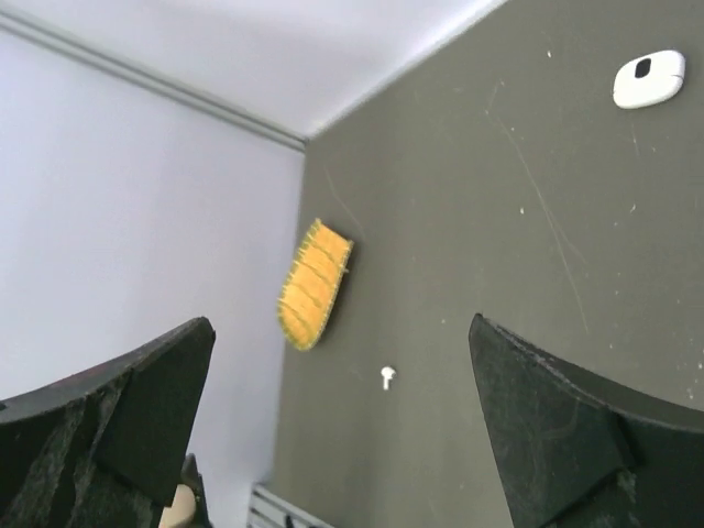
| less depth (point (509, 381) vs point (260, 187)) | Point (509, 381). |
| less depth (point (444, 393) vs point (629, 386)) | Point (629, 386). |
| less depth (point (235, 310) vs point (396, 68)) | Point (396, 68). |
| point (296, 63) z-depth | 75.4cm. |
| real distance point (444, 393) to point (396, 68) | 53.7cm. |
